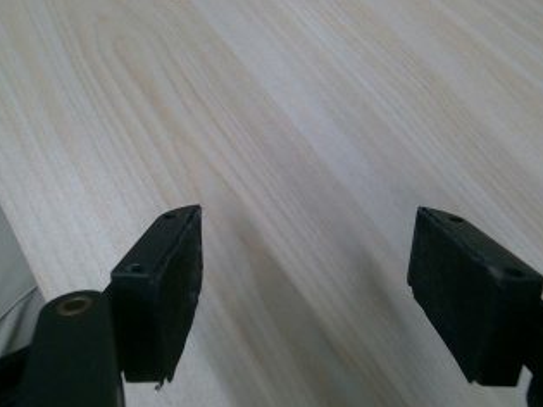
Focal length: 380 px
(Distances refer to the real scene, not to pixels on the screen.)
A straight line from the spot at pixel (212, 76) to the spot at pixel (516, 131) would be 117 millimetres long.
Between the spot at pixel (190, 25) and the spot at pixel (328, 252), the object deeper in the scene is the spot at pixel (190, 25).
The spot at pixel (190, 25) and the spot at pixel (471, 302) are 148 millimetres apart.
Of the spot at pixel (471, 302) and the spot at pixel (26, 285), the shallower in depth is the spot at pixel (471, 302).
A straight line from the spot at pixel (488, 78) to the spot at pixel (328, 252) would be 93 millimetres long.
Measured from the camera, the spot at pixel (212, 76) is 151 millimetres away.
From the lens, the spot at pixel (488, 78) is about 144 millimetres away.
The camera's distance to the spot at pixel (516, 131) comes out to 138 millimetres.
